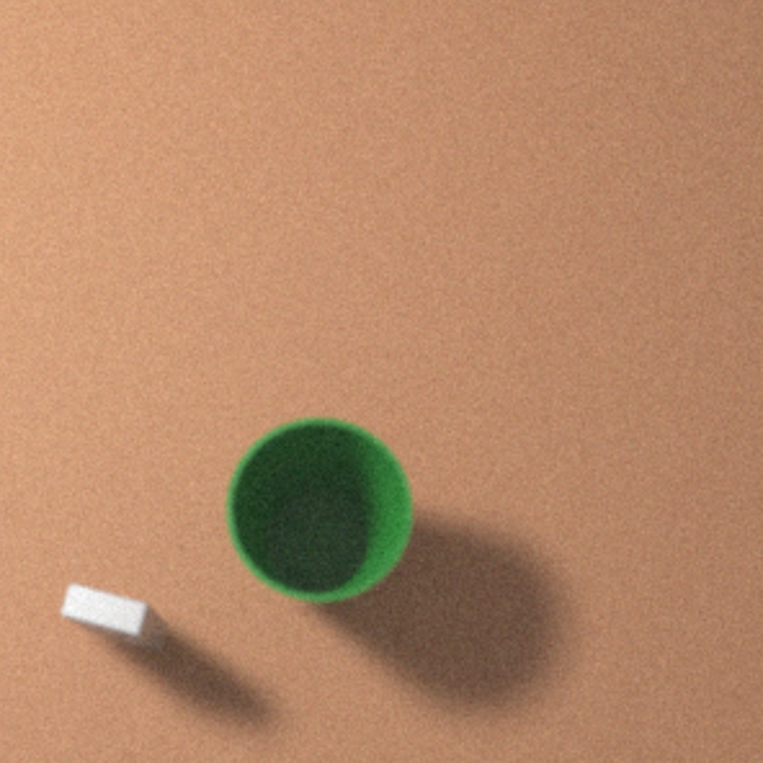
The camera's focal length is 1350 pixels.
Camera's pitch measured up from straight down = 16°
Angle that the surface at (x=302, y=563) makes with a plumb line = 90°
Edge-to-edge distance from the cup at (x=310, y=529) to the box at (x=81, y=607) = 46 mm
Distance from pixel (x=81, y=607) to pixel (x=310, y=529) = 141 mm
